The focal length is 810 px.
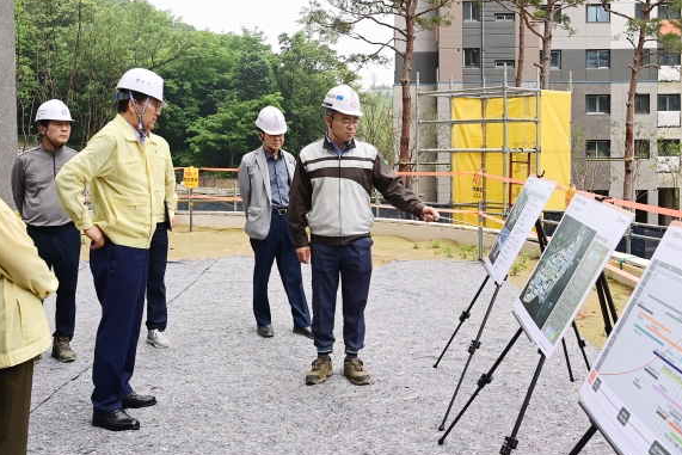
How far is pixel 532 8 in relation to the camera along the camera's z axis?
137 feet

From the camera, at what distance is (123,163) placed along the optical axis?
4714mm

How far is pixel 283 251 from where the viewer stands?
7373 millimetres

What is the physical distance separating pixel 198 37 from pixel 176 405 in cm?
5155

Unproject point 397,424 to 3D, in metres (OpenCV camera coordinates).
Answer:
(0.34, 1.19, 4.92)

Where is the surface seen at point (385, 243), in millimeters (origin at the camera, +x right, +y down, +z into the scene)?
(820, 288, 15174)

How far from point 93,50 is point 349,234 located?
4083cm

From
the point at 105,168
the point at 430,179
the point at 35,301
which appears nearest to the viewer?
the point at 35,301

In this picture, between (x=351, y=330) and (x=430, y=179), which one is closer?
(x=351, y=330)

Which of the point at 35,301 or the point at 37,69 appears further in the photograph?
the point at 37,69

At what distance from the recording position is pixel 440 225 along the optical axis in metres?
15.2

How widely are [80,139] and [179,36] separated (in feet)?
36.7

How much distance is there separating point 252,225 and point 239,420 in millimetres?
2677

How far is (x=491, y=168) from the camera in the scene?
18001 millimetres

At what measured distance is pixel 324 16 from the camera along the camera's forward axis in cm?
2876

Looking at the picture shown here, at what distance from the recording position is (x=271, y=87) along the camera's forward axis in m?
51.7

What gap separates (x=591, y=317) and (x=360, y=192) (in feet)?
13.6

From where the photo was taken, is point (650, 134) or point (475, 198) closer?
point (475, 198)

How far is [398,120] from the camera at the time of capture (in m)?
37.3

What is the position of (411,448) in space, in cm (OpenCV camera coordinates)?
(39, 123, 453)

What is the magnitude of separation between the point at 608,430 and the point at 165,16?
68.1 metres

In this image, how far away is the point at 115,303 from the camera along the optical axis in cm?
462

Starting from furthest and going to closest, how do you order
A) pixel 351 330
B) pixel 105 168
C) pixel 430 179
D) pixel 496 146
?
1. pixel 430 179
2. pixel 496 146
3. pixel 351 330
4. pixel 105 168
